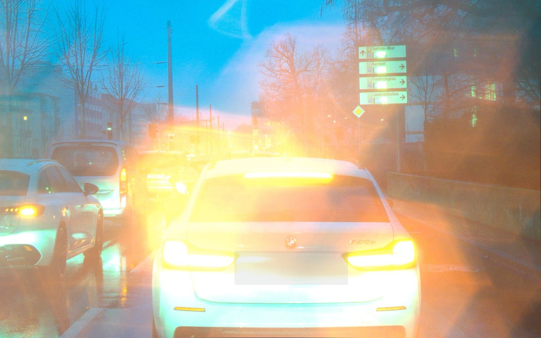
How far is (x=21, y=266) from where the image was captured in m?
10.6

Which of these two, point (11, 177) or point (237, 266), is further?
point (11, 177)

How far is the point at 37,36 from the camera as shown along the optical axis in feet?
81.6

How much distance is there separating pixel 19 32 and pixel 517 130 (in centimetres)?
1243

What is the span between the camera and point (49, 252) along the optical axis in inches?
420

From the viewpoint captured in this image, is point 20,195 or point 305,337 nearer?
point 305,337

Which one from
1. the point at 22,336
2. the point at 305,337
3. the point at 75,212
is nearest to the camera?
the point at 305,337

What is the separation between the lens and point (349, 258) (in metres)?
5.89

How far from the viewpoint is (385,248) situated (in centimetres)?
591

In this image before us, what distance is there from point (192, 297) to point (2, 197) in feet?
17.2

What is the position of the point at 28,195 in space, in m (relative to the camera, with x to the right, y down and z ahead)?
(-2.64, 0.32, 10.57)

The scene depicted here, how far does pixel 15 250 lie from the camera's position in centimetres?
1049

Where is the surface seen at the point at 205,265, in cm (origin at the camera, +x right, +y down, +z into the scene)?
(-38, 61, 591)

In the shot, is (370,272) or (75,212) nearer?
(370,272)

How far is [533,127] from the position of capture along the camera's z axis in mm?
20772

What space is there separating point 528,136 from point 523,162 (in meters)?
0.55

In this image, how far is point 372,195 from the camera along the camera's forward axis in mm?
5964

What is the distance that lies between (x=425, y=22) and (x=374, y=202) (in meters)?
30.5

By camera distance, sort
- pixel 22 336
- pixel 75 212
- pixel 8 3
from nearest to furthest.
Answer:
pixel 22 336
pixel 75 212
pixel 8 3

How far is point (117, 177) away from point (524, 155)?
8417 mm

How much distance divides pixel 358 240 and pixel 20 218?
5685 millimetres

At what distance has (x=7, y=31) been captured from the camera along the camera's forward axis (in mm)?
23052

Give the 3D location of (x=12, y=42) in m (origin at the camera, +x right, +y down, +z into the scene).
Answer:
(-6.53, -3.13, 24.57)
